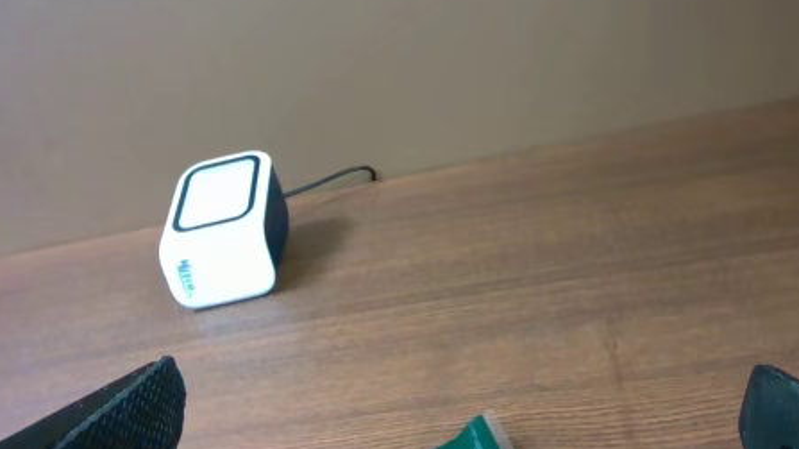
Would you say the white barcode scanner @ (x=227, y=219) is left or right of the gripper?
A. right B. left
B.
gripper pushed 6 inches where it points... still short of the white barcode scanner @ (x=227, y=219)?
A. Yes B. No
A.
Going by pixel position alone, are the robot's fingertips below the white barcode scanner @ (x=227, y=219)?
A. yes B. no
A.
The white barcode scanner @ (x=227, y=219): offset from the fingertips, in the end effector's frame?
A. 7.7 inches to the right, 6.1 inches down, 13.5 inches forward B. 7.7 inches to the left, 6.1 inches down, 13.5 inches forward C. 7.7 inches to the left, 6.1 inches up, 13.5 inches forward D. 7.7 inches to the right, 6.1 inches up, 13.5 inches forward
B.
